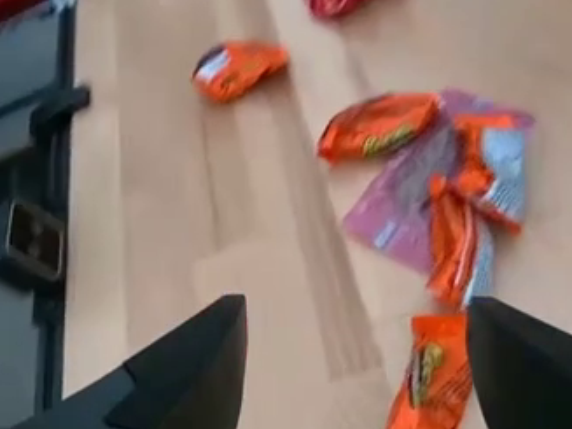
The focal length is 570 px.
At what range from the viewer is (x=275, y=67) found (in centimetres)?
40.3

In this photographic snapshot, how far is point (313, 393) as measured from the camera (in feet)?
0.92

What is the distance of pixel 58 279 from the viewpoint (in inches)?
14.61

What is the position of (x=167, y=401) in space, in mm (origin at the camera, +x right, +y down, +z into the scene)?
(-13, 21, 65)

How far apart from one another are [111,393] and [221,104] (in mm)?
366

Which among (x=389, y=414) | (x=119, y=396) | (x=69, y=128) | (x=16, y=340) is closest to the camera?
(x=119, y=396)

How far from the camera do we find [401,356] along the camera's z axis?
27.4 centimetres

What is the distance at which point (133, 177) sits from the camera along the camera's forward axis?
41.0 centimetres

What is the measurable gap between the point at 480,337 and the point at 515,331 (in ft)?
0.04

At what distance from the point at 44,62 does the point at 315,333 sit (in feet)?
7.59

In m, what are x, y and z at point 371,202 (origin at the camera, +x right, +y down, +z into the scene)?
(0.049, -0.007, 0.322)

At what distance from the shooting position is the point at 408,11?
39.8 cm

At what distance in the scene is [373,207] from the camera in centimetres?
32.0

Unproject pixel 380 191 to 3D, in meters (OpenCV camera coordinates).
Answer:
(0.054, -0.013, 0.323)

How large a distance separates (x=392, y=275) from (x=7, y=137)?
2.13 m

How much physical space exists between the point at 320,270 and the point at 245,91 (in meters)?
0.16

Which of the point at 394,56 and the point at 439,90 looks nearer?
the point at 439,90

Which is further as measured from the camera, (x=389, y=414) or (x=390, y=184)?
(x=390, y=184)

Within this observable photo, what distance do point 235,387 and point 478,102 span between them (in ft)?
0.94

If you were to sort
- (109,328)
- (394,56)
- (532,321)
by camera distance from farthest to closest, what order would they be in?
1. (394,56)
2. (109,328)
3. (532,321)

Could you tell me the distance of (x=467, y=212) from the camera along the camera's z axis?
272mm

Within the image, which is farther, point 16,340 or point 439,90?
point 16,340

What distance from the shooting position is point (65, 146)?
0.46m
